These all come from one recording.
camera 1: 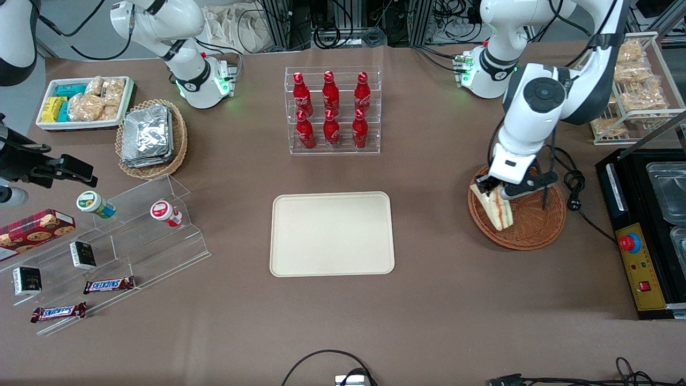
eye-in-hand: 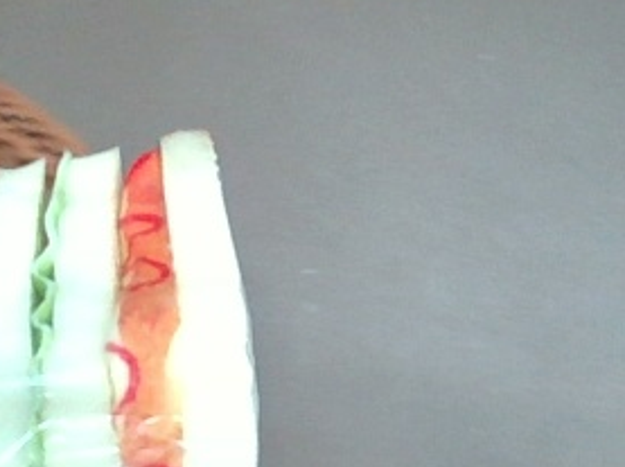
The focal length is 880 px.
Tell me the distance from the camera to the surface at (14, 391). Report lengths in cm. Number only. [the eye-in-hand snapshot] 14.5
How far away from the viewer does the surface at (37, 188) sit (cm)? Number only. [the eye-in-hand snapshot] 17.8
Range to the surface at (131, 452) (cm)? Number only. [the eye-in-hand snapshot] 13.7
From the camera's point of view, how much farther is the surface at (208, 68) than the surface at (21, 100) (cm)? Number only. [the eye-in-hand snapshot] 6.6
